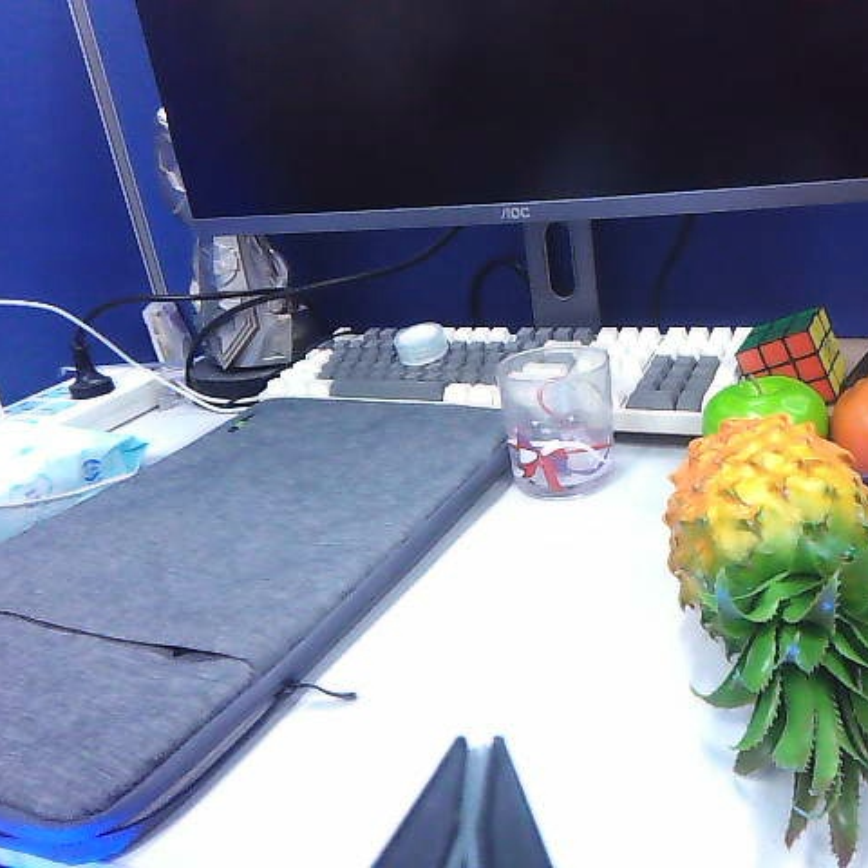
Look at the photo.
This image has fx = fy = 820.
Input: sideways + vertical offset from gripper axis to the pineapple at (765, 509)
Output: Right by 91 millimetres; down by 122 millimetres.
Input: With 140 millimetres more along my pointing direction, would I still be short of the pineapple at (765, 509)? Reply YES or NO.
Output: YES.
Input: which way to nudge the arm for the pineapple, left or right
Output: Right.
